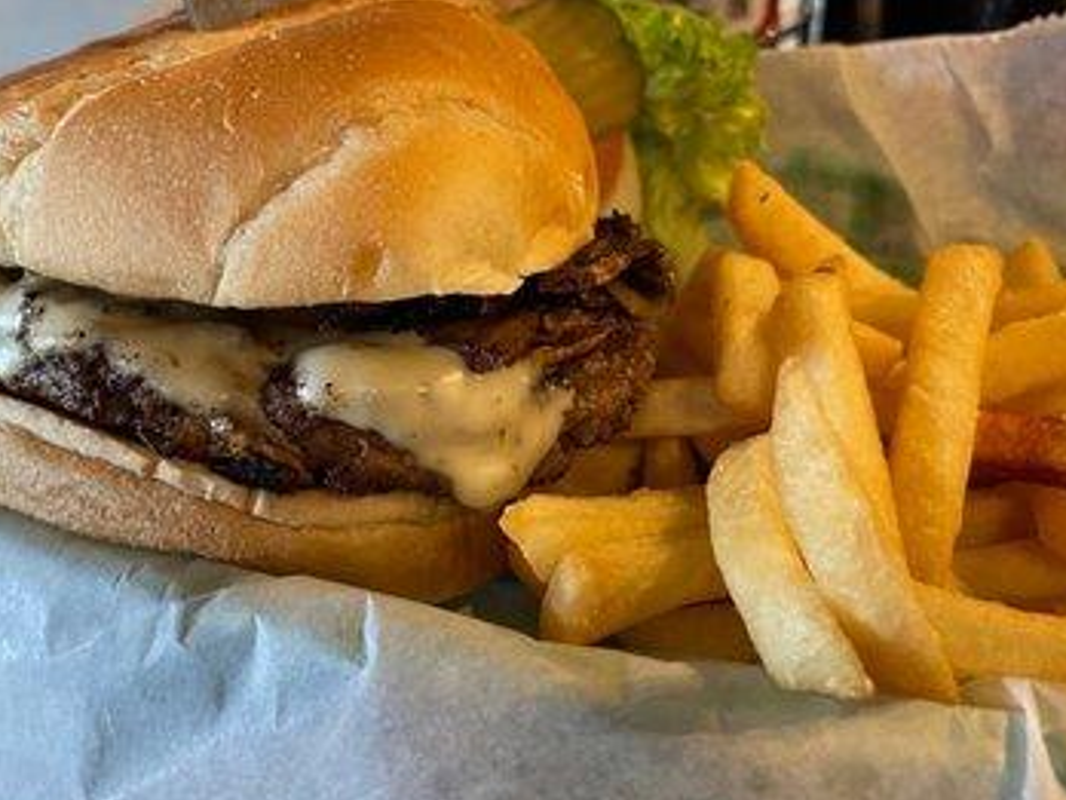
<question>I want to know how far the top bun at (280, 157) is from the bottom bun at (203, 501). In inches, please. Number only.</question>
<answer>2</answer>
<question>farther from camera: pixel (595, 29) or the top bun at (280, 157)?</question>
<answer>pixel (595, 29)</answer>
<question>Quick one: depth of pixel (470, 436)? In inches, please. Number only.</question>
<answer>14</answer>
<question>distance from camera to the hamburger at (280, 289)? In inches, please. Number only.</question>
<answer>14</answer>
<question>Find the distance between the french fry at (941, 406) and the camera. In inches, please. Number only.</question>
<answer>14</answer>
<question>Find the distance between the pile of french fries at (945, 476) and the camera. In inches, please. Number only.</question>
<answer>14</answer>
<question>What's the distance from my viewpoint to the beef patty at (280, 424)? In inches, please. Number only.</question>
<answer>14</answer>
